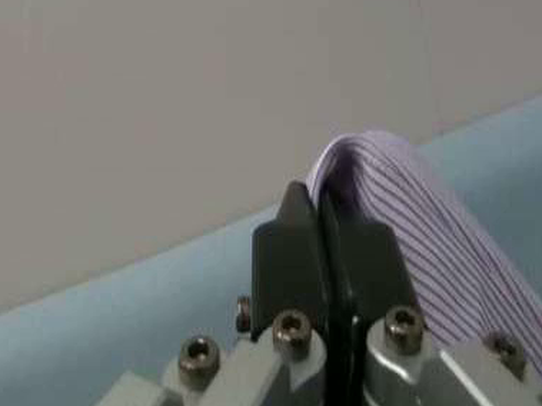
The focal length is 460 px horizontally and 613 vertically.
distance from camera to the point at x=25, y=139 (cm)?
51.0 centimeters.
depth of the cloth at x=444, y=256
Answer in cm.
15.1 centimeters.
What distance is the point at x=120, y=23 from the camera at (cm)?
49.3 centimeters.
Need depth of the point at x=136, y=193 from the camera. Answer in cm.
51.2 centimeters.
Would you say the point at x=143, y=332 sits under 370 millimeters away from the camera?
No.
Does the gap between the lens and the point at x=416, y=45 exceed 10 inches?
Yes.
